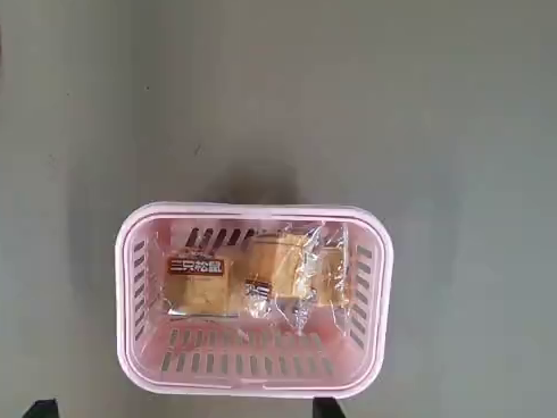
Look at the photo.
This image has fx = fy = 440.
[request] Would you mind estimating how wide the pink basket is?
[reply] 0.277 m
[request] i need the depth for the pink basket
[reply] 0.523 m
